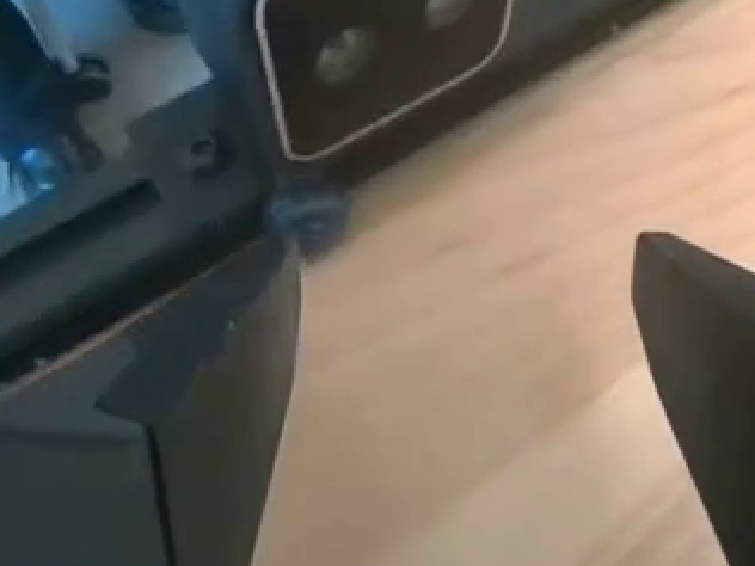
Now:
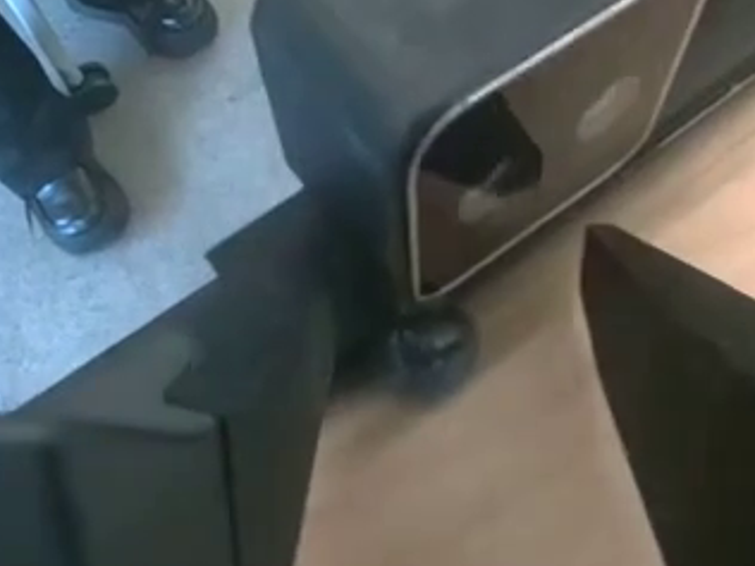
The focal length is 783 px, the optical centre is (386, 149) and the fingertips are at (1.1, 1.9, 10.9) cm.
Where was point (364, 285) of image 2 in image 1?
[254, 155]
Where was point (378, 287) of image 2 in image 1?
[261, 146]
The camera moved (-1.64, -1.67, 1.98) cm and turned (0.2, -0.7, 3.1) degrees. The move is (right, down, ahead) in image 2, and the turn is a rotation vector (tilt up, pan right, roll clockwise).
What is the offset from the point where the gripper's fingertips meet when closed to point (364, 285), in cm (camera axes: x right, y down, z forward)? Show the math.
Match in image 1: (254, 155)
Lens distortion: small
Without the rotation = (254, 155) rotated by (-0.2, 0.7, -3.1) degrees = (264, 165)
Parallax in y = 165 − 285 = -120 px
Pixels from centre = 165 − 149 = 16 px
Depth = (focal length × move down − pixels from centre × move ahead) ÷ parallax = (783 × (-1.67) − 16 × 1.98) ÷ (-120) = (-1307.61 − 31.68) ÷ (-120) = -1339.29 ÷ (-120) = 11.2 cm
Right of the camera = (x − centre x) × depth ÷ focal length = (364 − 386) × 11.2 ÷ 783 = -0.3 cm
Down from the camera = (y − centre y) × depth ÷ focal length = (285 − 149) × 11.2 ÷ 783 = 1.9 cm
Offset = (right, down, depth) − fingertips = (-0.3, 1.9, 11.2) − (1.1, 1.9, 10.9) = (-1.4, 0.0, 0.3) cm
Between the fingers? yes
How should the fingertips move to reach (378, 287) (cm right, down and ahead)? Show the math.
Match in image 1: (261, 146)
Lens distortion: small
Without the rotation = (261, 146) rotated by (-0.2, 0.7, -3.1) degrees = (271, 155)
Parallax in y = 155 − 287 = -132 px
Pixels from centre = 155 − 149 = 6 px
Depth = (focal length × move down − pixels from centre × move ahead) ÷ parallax = (783 × (-1.67) − 6 × 1.98) ÷ (-132) = (-1307.61 − 11.88) ÷ (-132) = -1319.49 ÷ (-132) = 10.0 cm
Right of the camera = (x − centre x) × depth ÷ focal length = (378 − 386) × 10.0 ÷ 783 = -0.1 cm
Down from the camera = (y − centre y) × depth ÷ focal length = (287 − 149) × 10.0 ÷ 783 = 1.8 cm
Offset = (right, down, depth) − fingertips = (-0.1, 1.8, 10.0) − (1.1, 1.9, 10.9) = (-1.2, -0.1, -0.9) cm
Between the fingers? yes
